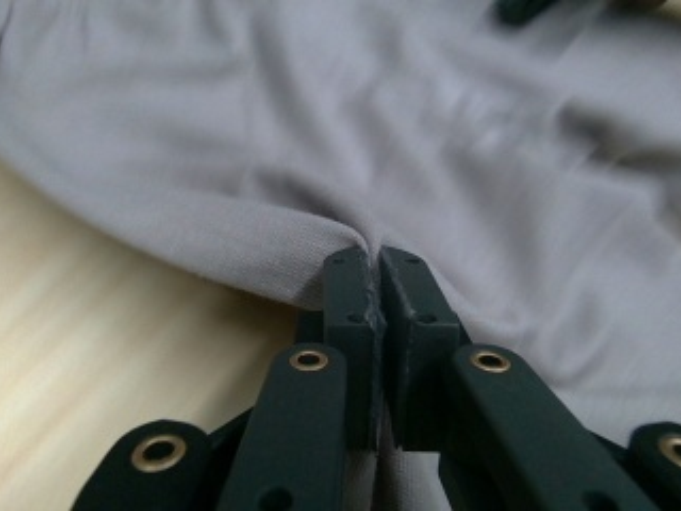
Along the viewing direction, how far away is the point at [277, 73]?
218 mm
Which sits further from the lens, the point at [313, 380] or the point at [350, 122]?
the point at [350, 122]
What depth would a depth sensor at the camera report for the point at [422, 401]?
78 mm
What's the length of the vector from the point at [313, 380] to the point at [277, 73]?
186 mm
